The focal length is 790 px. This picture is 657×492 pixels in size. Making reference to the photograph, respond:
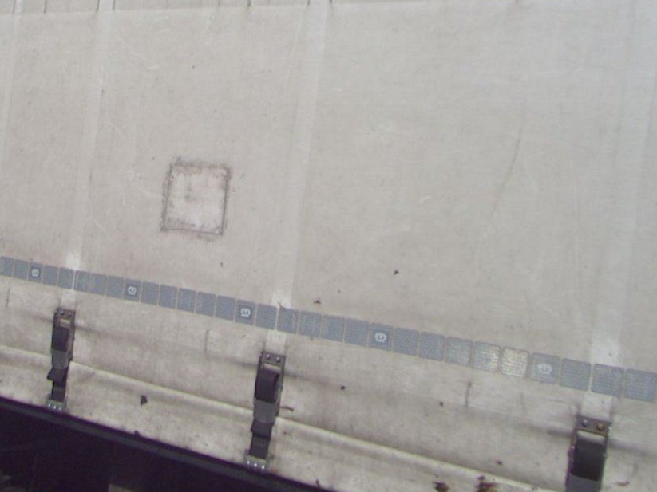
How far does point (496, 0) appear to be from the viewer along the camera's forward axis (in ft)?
5.33

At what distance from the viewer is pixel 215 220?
6.32 ft

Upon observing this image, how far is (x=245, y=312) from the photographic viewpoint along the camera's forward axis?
2047 mm

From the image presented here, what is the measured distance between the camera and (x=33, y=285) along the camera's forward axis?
2.09 meters

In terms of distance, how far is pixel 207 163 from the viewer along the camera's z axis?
1956 millimetres

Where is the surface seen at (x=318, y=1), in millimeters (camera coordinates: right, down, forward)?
(-28, -538, 1821)

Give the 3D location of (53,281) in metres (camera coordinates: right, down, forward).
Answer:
(-0.73, 0.09, 2.00)

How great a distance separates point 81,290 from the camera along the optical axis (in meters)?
1.98

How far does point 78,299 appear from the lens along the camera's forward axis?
6.97ft

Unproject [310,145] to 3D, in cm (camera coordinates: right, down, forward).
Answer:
(-5, -23, 187)

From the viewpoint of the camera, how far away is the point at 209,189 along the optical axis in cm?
195

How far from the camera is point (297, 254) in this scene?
182cm
